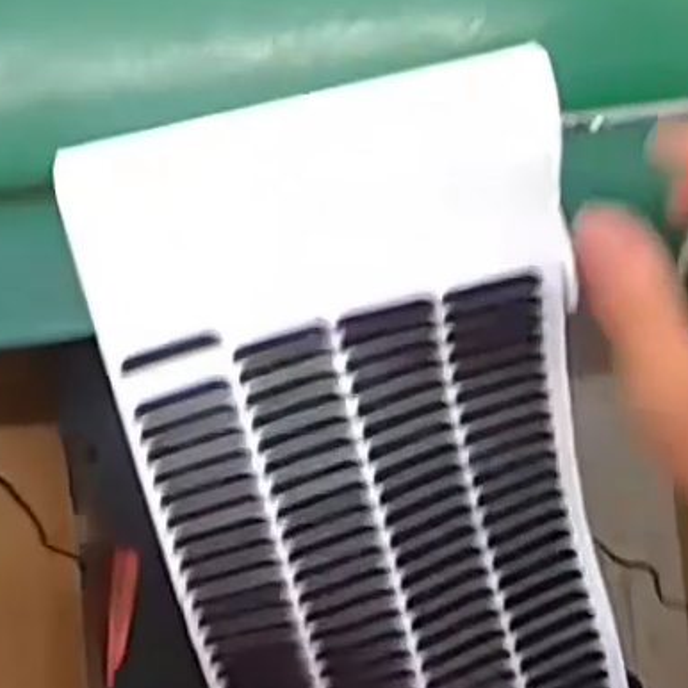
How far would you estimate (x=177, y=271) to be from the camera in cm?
36.7

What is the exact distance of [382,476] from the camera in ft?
1.354

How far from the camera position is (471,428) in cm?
42.3

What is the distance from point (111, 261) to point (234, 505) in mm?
103

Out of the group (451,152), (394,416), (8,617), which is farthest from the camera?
(8,617)

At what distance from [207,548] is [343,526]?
5.2 centimetres

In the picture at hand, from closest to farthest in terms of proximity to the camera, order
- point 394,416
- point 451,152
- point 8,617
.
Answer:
point 451,152
point 394,416
point 8,617

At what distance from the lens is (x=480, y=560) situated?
0.437 metres

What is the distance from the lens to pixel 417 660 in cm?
43.1

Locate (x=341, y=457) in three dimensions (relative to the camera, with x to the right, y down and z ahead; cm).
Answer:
(-0.1, 4.2, 40.6)

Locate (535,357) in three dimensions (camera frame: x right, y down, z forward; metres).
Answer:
(0.073, 0.005, 0.416)

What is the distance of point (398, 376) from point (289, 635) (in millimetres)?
107

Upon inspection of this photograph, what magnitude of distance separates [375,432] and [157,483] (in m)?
0.082

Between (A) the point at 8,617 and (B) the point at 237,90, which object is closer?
(B) the point at 237,90

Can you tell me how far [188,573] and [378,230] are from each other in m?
0.145

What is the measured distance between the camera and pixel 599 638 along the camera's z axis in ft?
1.505

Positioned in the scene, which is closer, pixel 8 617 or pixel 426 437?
pixel 426 437

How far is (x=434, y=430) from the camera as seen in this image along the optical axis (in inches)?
16.48

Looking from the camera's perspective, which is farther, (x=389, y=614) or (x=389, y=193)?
(x=389, y=614)

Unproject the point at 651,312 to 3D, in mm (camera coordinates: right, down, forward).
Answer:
(92, -10, 326)

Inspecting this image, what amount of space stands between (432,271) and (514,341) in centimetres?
4.7

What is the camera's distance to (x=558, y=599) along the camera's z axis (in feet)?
1.491

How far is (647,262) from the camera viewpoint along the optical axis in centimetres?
32.3
